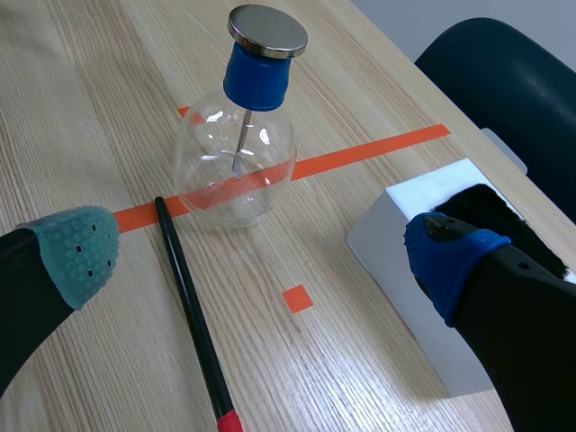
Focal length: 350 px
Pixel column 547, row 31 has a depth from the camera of 581 mm.
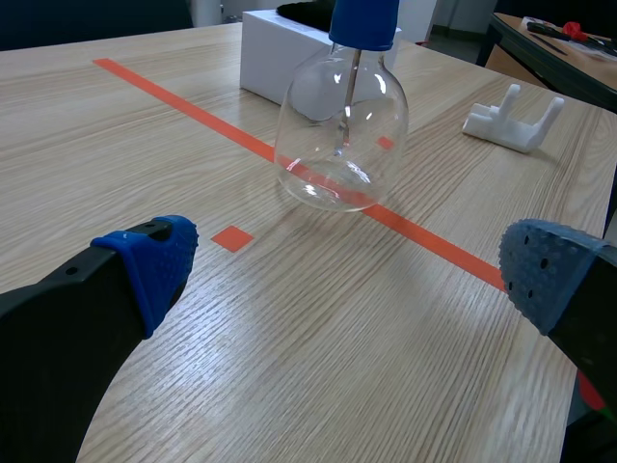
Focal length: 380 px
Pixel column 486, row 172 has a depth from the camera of 372 mm.
